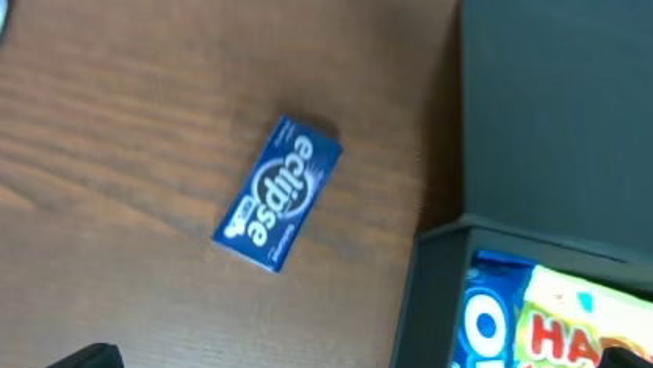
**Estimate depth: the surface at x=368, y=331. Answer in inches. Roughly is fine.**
11 in.

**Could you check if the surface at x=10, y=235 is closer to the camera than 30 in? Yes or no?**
Yes.

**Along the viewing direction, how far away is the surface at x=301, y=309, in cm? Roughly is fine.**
28 cm.

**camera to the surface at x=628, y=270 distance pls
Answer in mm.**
232 mm.

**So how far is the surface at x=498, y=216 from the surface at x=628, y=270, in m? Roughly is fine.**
0.07 m.

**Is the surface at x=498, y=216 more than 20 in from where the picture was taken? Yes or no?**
No.

